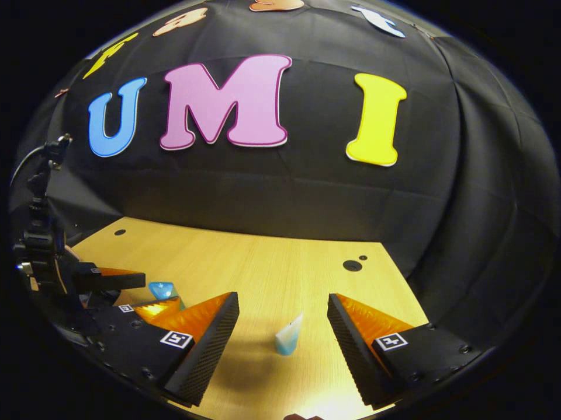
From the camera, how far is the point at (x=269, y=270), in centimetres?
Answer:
44.0 cm
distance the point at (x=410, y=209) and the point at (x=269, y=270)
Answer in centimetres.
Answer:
48.2 cm
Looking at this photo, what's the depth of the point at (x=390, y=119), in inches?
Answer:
14.9 in
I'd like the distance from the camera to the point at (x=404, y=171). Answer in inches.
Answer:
17.5 in
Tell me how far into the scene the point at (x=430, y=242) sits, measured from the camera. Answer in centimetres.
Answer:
56.0 cm
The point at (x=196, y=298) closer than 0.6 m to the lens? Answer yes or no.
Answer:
yes
